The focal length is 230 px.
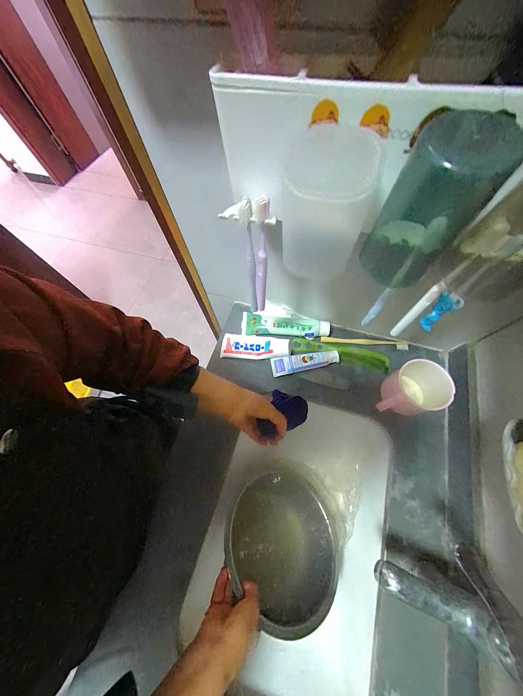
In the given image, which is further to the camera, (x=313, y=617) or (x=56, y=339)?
(x=313, y=617)

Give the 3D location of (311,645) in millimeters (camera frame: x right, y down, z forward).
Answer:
(84, 505, 390)

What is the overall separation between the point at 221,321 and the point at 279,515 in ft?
1.549

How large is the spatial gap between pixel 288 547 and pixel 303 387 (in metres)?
0.293

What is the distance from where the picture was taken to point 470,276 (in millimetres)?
229

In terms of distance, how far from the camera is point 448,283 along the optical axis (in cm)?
24.5

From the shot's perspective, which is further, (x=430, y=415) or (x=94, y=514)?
(x=430, y=415)

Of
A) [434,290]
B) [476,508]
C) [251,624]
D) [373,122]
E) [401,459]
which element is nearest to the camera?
[373,122]

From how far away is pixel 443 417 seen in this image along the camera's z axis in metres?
0.430

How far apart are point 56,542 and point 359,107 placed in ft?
1.906

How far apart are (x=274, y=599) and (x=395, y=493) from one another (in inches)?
10.28

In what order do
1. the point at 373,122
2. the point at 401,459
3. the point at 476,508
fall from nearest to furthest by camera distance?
the point at 373,122 < the point at 476,508 < the point at 401,459

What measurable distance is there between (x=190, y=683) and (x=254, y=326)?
484 mm

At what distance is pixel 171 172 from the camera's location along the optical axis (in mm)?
312

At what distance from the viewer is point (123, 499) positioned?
365 mm

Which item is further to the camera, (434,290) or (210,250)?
(210,250)

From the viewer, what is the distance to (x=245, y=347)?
51.1 cm

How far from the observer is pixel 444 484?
0.401 meters

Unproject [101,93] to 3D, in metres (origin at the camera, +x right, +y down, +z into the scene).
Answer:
(-0.173, -0.275, 0.249)

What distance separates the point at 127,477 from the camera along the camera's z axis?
0.373 metres

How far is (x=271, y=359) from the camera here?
0.491m

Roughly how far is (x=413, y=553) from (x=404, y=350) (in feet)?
1.157

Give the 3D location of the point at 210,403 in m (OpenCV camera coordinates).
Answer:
(-0.079, 0.085, 0.353)
